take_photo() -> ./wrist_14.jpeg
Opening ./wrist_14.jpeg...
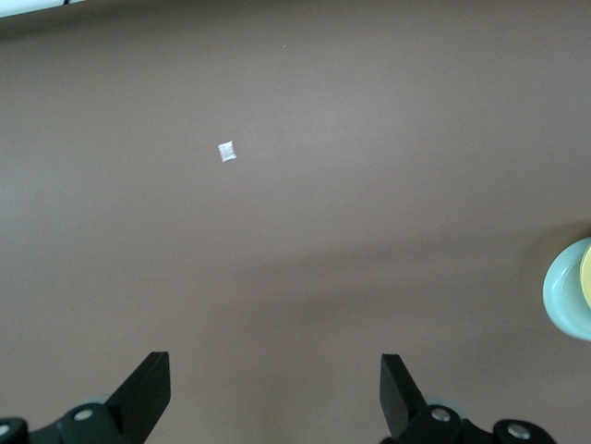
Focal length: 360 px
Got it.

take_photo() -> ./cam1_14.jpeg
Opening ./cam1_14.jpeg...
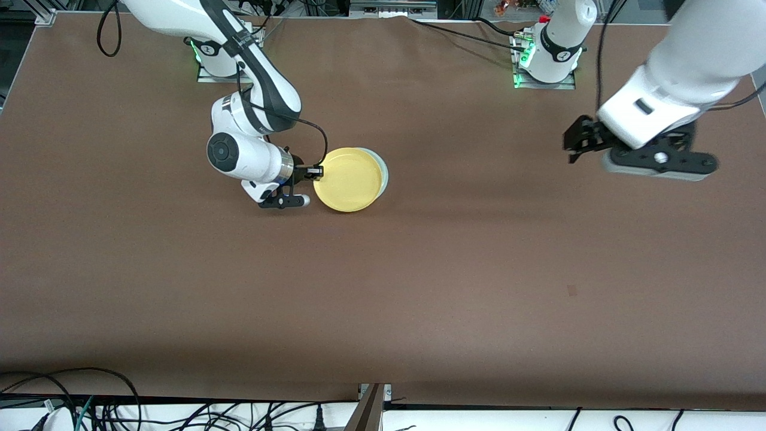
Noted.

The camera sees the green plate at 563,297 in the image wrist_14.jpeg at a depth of 58.8 centimeters.
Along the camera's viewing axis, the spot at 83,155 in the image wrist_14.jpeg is 63.6 centimeters out.
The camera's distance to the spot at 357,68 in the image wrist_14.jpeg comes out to 58.0 centimeters.
